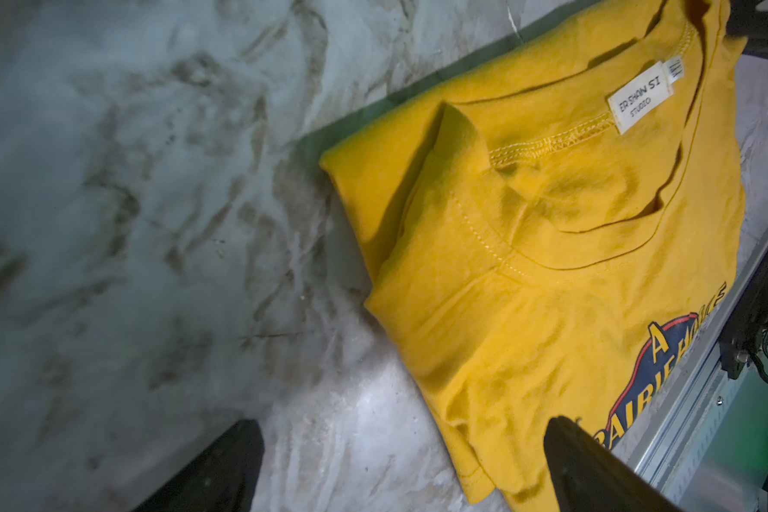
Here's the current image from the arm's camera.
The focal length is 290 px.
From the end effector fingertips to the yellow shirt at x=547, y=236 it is 8.9 cm.
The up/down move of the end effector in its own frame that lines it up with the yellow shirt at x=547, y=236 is 4.4 cm up.
